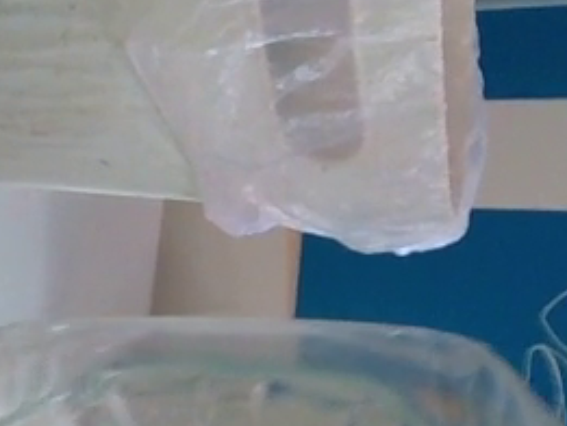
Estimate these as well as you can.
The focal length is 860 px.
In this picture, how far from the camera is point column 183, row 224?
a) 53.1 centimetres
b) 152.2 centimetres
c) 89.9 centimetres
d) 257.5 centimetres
c

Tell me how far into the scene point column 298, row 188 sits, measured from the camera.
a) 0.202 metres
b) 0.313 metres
b

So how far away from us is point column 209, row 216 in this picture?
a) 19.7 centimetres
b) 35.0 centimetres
b

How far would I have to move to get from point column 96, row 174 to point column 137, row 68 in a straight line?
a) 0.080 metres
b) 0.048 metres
a

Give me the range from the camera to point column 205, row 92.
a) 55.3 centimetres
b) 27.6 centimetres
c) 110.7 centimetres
b

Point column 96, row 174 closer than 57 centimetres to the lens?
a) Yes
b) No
a

